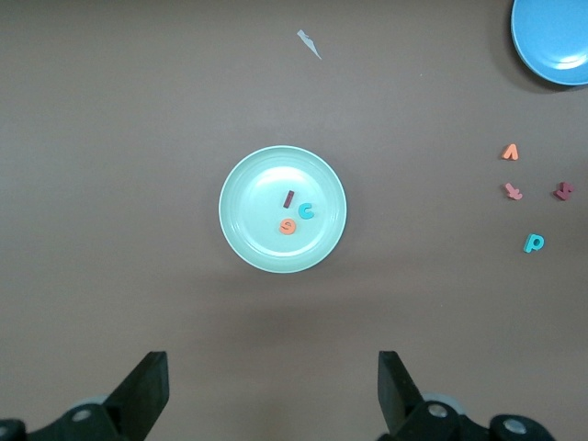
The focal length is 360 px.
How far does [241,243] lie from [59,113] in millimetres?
355

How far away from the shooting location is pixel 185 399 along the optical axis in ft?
1.998

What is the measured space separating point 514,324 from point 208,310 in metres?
0.517

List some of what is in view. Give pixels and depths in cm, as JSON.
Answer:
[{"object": "green plate", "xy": [258, 231], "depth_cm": 57.3}]

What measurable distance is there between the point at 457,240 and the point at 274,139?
341 mm

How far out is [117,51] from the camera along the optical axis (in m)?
0.550

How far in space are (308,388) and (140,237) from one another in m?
0.379

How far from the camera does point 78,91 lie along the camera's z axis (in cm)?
55.6

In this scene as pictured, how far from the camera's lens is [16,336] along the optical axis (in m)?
0.597

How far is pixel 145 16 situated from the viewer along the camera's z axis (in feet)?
1.786

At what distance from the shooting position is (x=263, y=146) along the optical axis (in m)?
0.566

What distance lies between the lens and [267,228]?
573 mm

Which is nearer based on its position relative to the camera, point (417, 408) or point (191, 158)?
point (417, 408)

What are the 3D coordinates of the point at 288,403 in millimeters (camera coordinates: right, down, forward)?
(-15, 309, 610)

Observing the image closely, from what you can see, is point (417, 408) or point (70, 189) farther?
point (70, 189)

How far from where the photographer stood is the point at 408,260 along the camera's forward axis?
0.585m

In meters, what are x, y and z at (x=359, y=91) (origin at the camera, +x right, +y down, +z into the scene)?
(0.099, -0.209, 0.557)

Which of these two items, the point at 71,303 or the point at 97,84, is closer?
the point at 97,84
